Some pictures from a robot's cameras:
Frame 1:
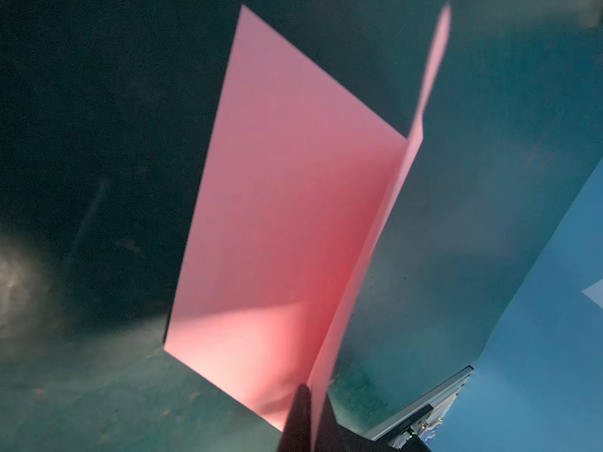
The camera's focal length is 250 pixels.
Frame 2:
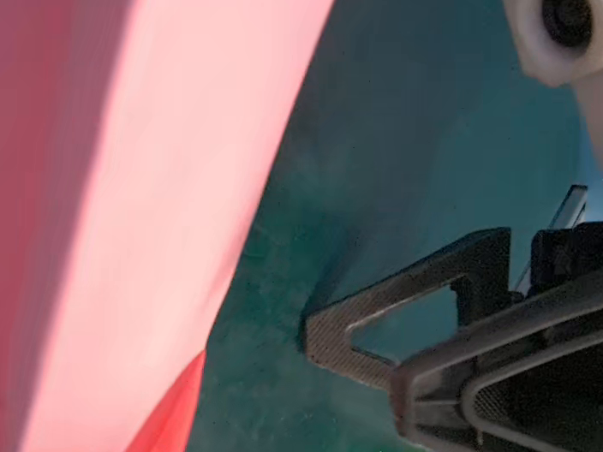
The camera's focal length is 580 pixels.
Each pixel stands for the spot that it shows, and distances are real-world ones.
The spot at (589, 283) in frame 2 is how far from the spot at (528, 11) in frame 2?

8.0 cm

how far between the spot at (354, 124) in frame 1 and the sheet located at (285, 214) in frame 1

4.5 cm

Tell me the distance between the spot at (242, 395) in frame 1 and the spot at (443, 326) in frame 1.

26.3 cm

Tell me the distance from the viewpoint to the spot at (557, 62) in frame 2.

18.0 cm

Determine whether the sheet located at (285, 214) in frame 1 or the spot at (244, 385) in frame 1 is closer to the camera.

the sheet located at (285, 214) in frame 1

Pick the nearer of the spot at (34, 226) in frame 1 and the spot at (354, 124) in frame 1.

the spot at (34, 226) in frame 1

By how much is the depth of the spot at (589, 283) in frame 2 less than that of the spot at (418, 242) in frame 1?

3.8 cm

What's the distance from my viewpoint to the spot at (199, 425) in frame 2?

15.5 cm

